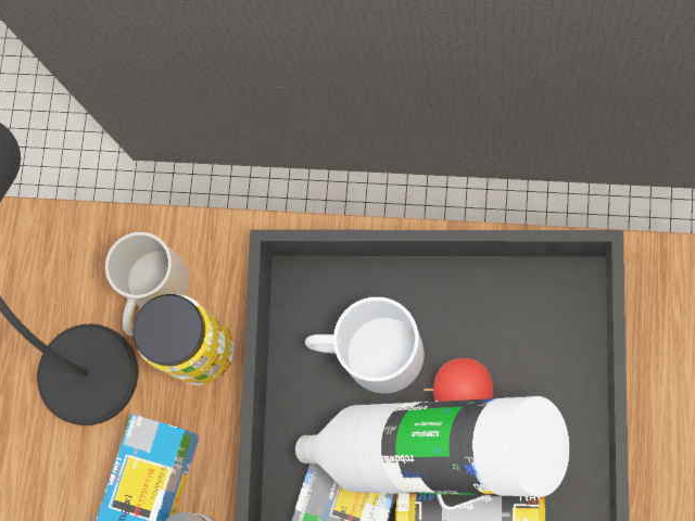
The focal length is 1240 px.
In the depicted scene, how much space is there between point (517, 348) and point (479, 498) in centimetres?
18.6

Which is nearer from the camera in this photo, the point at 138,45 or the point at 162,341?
the point at 162,341

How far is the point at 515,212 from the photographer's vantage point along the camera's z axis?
2040mm

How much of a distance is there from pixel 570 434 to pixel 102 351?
0.527 metres

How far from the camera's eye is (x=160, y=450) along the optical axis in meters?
1.312

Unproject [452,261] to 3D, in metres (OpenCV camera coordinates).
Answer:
(0.118, 0.001, 1.390)

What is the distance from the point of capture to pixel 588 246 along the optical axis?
1.328 meters

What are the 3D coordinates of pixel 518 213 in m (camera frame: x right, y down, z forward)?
(0.282, -0.078, 2.039)

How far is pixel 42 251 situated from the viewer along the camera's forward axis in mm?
1451

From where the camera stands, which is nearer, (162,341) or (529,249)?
(162,341)

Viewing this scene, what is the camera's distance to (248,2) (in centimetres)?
144.7

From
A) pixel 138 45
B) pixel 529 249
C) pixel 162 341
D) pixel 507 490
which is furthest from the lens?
pixel 138 45

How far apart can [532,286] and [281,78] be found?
50.9cm

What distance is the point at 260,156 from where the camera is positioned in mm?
2051

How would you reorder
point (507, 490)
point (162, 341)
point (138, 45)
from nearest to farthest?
point (507, 490), point (162, 341), point (138, 45)

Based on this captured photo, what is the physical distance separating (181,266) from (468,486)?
0.449 meters

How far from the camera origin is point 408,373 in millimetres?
1303

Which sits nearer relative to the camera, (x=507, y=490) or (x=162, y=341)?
(x=507, y=490)

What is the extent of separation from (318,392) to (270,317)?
10.2cm

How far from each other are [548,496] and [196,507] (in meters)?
0.385

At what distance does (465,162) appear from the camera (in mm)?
1982

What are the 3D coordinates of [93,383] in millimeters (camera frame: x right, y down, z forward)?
(-283, 138, 1390)

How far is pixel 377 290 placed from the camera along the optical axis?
54.81 inches
